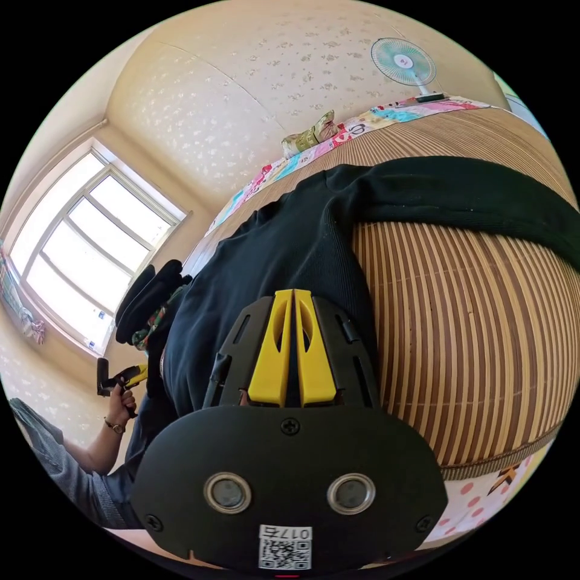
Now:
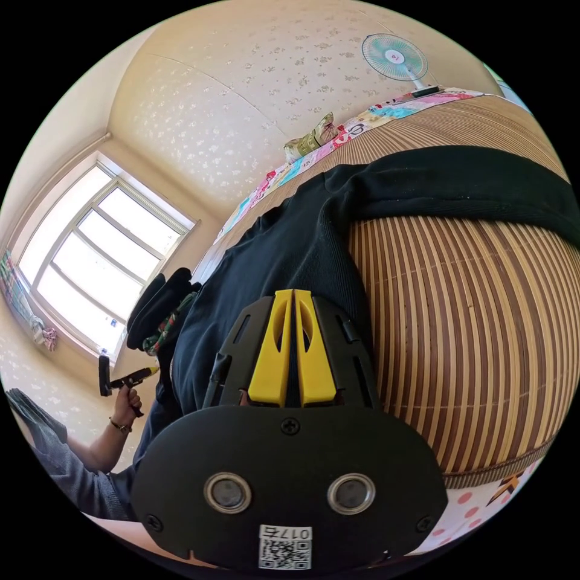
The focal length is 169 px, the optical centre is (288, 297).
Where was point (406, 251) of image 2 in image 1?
[410, 256]
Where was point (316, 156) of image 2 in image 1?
[315, 153]
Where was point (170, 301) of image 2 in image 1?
[160, 293]
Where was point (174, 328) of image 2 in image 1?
[164, 321]
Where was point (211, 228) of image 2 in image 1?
[203, 219]
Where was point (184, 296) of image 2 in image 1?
[174, 289]
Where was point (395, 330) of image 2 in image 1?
[399, 332]
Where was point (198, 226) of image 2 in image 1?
[189, 217]
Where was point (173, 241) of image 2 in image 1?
[163, 231]
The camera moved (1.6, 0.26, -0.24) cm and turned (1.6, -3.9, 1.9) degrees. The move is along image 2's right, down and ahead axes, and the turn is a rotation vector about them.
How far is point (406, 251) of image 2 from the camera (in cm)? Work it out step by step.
In image 1: (410, 256)
Lens distortion: too large to triangulate
Depth ≈ 13.0 cm
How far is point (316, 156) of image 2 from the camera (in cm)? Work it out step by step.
In image 1: (315, 153)
Lens distortion: too large to triangulate
Depth ≈ 78.2 cm
